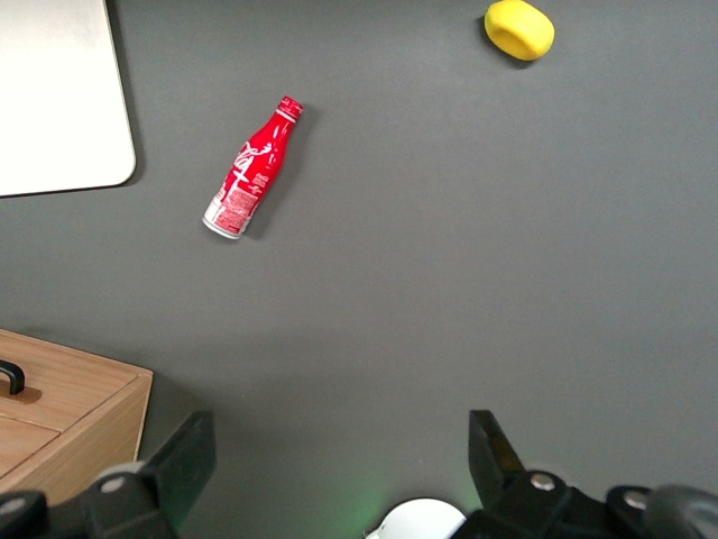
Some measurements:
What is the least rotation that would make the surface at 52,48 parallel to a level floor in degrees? 1 degree
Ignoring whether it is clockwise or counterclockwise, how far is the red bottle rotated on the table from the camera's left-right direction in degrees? 56 degrees
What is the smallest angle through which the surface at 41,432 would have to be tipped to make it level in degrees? 86 degrees
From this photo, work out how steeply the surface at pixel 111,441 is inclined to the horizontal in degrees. 89 degrees
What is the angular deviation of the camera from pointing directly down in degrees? 10 degrees
